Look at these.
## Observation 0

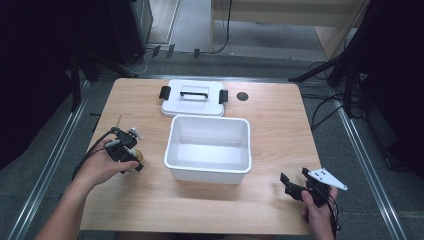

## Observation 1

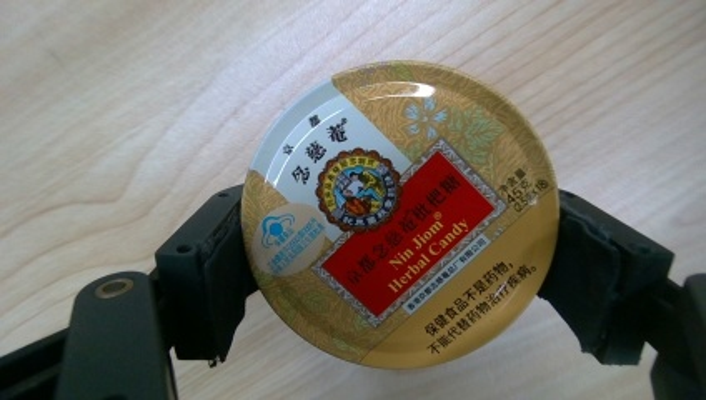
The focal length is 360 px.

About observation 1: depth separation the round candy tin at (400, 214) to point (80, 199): 0.06 m
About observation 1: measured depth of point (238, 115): 0.13 m
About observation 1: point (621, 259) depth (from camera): 0.07 m
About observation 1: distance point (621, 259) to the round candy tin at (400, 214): 0.04 m
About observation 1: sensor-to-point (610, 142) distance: 0.12 m
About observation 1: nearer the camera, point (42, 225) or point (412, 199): point (412, 199)
